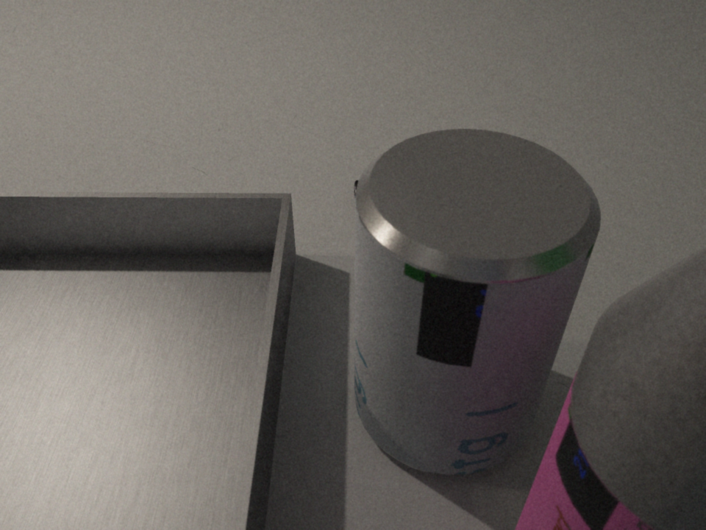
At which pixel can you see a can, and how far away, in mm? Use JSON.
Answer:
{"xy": [463, 292], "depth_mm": 172}

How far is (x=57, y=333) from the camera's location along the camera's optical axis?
0.951ft

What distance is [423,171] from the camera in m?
0.20

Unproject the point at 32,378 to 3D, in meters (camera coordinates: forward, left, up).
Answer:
(0.271, 0.137, -0.049)

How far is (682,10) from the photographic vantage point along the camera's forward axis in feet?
1.89

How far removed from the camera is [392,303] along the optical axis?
0.19 m

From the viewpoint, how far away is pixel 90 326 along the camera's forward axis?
293mm

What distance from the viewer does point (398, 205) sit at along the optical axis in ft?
0.61

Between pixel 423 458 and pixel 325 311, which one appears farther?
pixel 325 311

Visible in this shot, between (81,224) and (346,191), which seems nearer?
(81,224)

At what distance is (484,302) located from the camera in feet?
0.57

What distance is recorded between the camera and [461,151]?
206 millimetres

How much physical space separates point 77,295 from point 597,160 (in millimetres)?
312

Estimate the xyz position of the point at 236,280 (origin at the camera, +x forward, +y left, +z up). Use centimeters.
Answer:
(31.5, 5.8, -0.7)

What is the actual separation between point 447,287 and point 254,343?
0.14 m

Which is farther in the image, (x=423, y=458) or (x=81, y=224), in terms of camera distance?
(x=81, y=224)

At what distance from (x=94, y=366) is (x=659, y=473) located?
9.17 inches

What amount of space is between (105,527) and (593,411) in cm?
17.8
